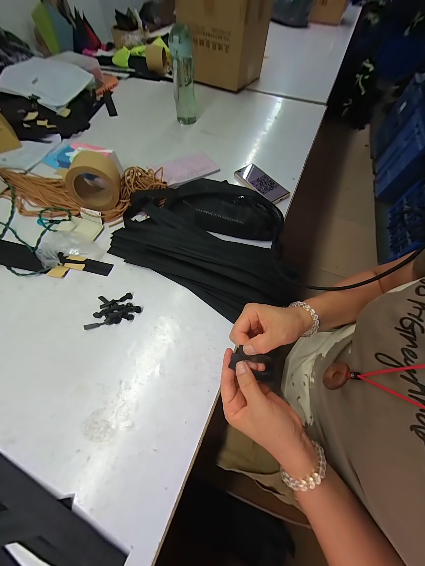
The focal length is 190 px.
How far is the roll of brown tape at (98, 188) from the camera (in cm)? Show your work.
Edges: (92, 151), (92, 210)
Actual span ≈ 14.2 cm
Span in pixels = 210 − 151 = 59 px
Distance from the camera = focal length × actual span / span in pixels = 190 × 14.2 / 59 = 45.7 cm
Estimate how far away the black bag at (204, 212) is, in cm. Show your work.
Edges: (132, 195), (283, 221)
Actual span ≈ 36.8 cm
Span in pixels = √((283 − 132)² + (221 − 195)²) = 153 px
Distance from the camera = focal length × actual span / span in pixels = 190 × 36.8 / 153 = 45.7 cm
